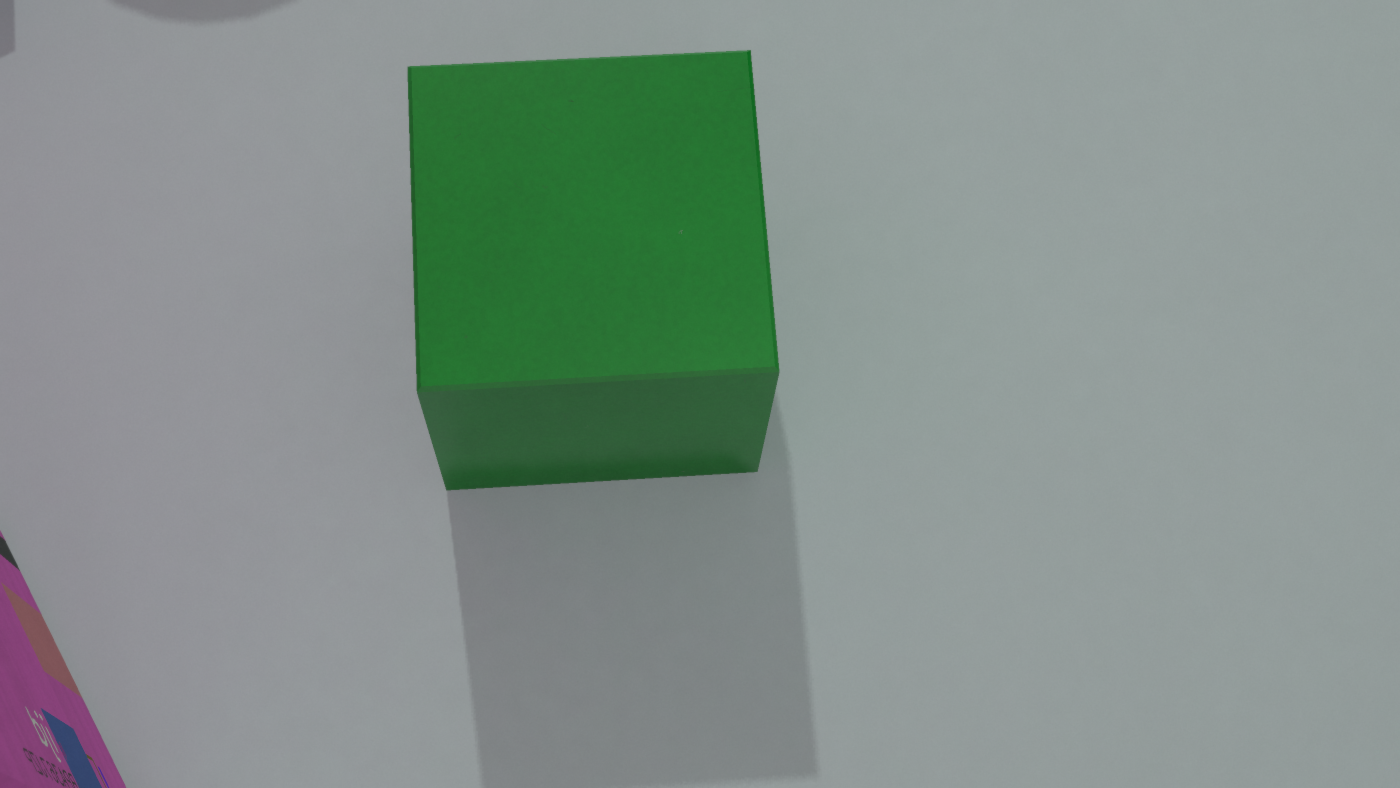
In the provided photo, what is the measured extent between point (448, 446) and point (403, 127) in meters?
0.057

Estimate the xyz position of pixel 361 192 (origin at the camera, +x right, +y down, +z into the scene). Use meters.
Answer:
(-0.047, -0.028, 0.281)

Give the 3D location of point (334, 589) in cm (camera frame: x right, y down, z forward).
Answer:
(-4.7, 2.5, 26.3)

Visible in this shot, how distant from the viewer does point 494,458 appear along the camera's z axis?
0.836 feet

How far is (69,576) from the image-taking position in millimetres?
262

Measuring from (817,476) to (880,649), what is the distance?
0.025m

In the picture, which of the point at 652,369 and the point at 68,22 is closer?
the point at 652,369

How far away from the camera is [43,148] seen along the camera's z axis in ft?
0.923

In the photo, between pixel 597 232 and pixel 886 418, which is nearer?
pixel 597 232

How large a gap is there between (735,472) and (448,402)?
1.96 inches

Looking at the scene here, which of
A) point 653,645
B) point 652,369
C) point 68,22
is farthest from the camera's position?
point 68,22

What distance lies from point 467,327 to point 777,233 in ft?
0.210

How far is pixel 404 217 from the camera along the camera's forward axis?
280 millimetres

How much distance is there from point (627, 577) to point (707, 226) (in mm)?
53

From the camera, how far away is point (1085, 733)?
26.0cm

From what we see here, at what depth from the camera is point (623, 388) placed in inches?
9.16

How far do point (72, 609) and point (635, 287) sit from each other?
0.088 metres

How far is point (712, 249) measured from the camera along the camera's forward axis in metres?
0.235

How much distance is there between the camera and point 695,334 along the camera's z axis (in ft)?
0.760

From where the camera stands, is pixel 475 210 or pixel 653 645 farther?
pixel 653 645

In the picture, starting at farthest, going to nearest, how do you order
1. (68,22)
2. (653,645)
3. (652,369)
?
(68,22) → (653,645) → (652,369)

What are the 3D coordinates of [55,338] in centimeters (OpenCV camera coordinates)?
(-8.7, -0.7, 27.2)

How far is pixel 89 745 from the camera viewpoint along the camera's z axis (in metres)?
0.243
